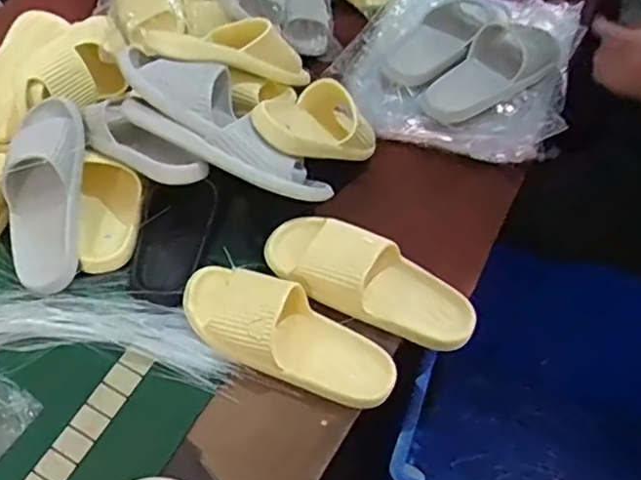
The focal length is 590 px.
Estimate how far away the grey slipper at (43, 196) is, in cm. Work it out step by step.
Opposite edges: (51, 98), (38, 294)
True span parallel to the image plane ≈ 24.5 cm
Span in the image = √((51 − 38)² + (294 − 98)²) = 196 px
Depth = focal length × true span ÷ span in the image = 590 × 24.5 ÷ 196 = 73.8 cm
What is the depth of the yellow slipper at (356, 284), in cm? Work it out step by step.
Opposite edges: (269, 236), (476, 325)
True span parallel to the image plane ≈ 26.7 cm
Span in the image = √((476 − 269)² + (325 − 236)²) = 225 px
Depth = focal length × true span ÷ span in the image = 590 × 26.7 ÷ 225 = 70.0 cm
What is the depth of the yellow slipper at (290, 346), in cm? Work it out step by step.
Opposite edges: (184, 291), (397, 375)
True span parallel to the image plane ≈ 26.0 cm
Span in the image = √((397 − 184)² + (375 − 291)²) = 229 px
Depth = focal length × true span ÷ span in the image = 590 × 26.0 ÷ 229 = 67.0 cm
